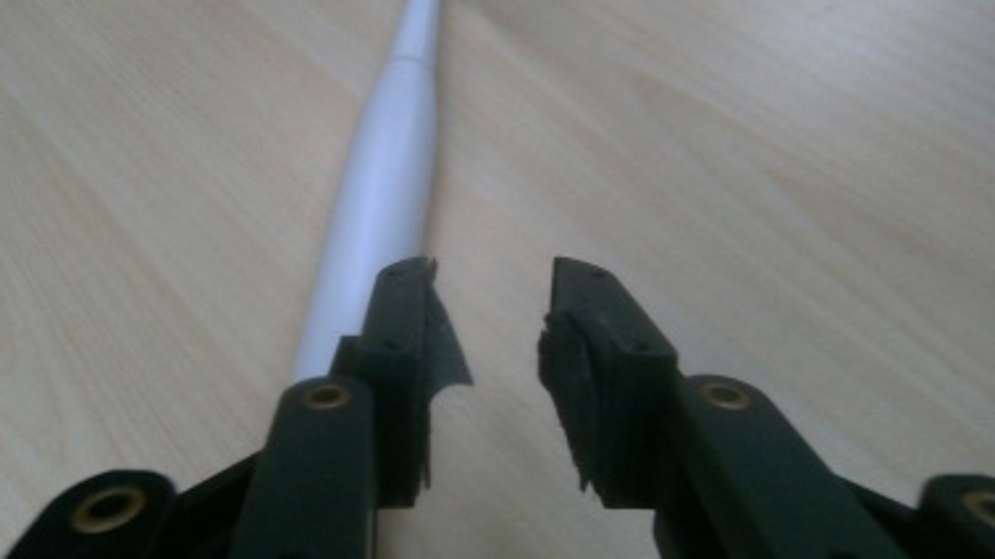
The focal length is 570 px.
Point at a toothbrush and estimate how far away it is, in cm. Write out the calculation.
Pixel: (379, 221)
Edge pixels: (348, 161), (430, 181)
Size in the image = sqrt((430 - 348)^2 + (181 - 161)^2) = 84 px
Real size ≈ 2.4 cm
Depth = focal length * real size / size in the image = 570 * 2.4 / 84 = 16.3 cm
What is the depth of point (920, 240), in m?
0.153
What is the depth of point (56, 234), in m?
0.173
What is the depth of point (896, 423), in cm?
13.5
